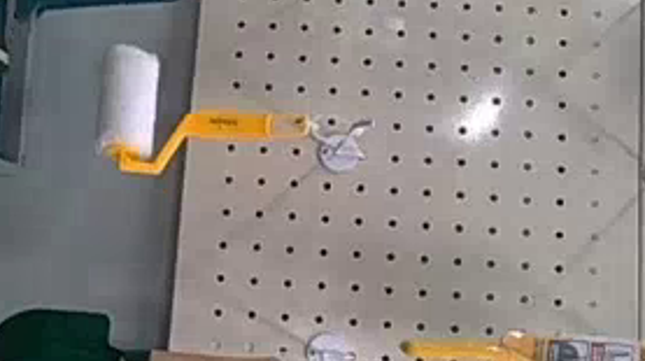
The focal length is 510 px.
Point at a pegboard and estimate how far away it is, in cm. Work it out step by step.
Location: (464, 241)
Opposite edges: (185, 183), (636, 183)
Size in the image = 636 − 185 = 451 px
Actual size ≈ 39.4 cm
Distance = focal length × actual size ÷ size in the image = 510 × 39.4 ÷ 451 = 44.6 cm
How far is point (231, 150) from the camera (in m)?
0.45
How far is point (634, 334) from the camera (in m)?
0.42
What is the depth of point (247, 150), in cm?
44.7
